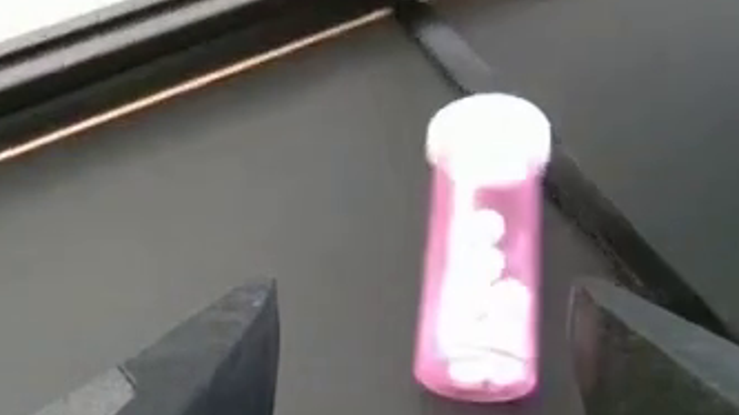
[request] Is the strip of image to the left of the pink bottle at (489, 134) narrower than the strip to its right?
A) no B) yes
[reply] A
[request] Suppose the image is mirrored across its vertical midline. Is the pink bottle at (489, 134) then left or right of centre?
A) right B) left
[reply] B
